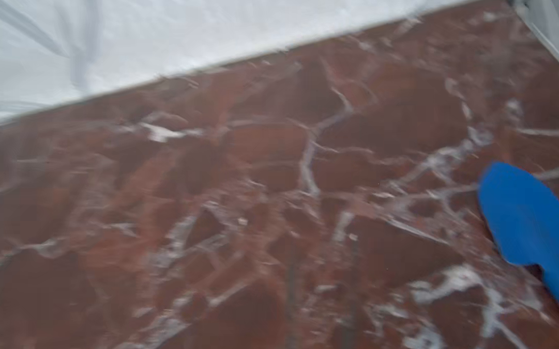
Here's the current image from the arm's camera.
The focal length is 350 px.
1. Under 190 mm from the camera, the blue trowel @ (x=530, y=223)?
No
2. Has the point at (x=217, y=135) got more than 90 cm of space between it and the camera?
No
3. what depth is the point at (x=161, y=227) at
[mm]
It's roughly 339 mm from the lens.
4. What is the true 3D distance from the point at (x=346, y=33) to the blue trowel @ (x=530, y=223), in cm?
30.8 cm or so.
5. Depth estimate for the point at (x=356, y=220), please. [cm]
Maybe 30.1 cm.
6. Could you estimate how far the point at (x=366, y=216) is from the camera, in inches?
Looks like 11.9 in.
